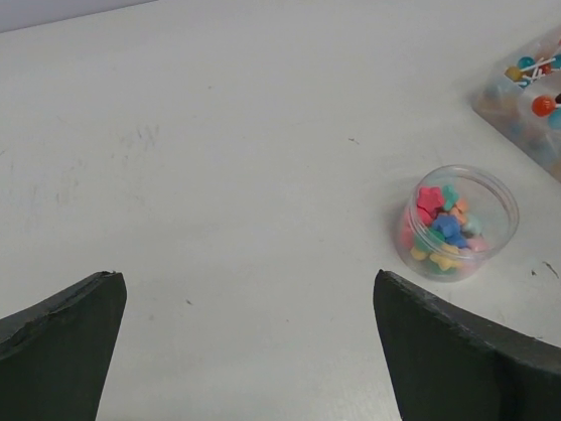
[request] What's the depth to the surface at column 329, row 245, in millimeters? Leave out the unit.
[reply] 413
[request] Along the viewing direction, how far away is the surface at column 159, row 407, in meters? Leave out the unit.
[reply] 0.345
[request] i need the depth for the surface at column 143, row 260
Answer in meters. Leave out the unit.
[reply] 0.410
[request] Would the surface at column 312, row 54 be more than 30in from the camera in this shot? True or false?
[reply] False.
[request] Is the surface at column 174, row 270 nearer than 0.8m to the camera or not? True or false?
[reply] True.
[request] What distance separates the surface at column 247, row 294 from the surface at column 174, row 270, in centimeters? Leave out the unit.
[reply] 7.3
